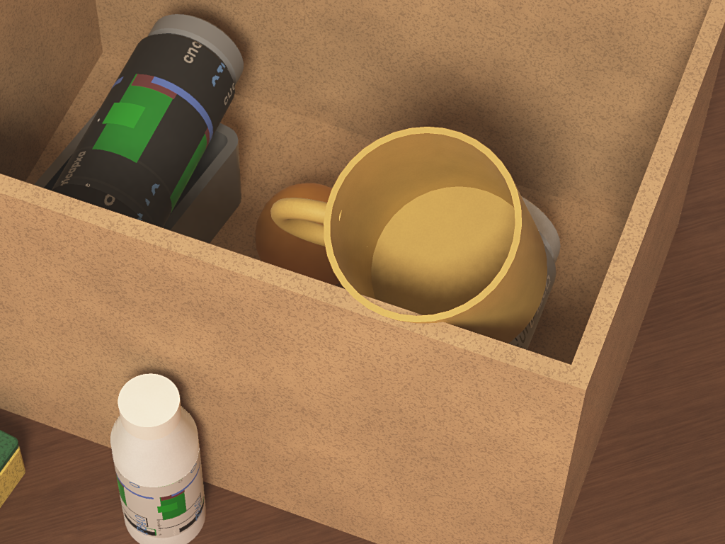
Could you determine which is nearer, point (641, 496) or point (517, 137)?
point (641, 496)

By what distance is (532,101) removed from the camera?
112.7 centimetres

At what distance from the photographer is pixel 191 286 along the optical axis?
3.020 feet

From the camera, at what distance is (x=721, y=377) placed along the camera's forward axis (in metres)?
1.13

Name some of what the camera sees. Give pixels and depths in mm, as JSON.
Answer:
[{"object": "jar", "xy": [156, 121], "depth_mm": 1070}, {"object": "mug", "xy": [429, 233], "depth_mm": 984}]

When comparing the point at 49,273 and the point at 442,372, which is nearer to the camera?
the point at 442,372

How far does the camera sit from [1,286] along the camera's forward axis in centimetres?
99.1

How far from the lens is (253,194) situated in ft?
3.89

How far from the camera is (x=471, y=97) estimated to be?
114.5 centimetres

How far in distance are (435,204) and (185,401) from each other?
163 mm

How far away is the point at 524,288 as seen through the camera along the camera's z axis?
92.4 centimetres

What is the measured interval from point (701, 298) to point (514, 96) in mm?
161

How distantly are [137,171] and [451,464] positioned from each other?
0.772 ft

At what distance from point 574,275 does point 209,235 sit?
0.21 metres

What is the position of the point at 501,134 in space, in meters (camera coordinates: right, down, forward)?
(0.081, -0.080, 1.161)

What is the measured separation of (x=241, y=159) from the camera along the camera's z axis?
3.941 feet

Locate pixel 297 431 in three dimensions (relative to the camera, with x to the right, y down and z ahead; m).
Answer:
(-0.033, 0.080, 0.997)

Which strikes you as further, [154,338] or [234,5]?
[234,5]
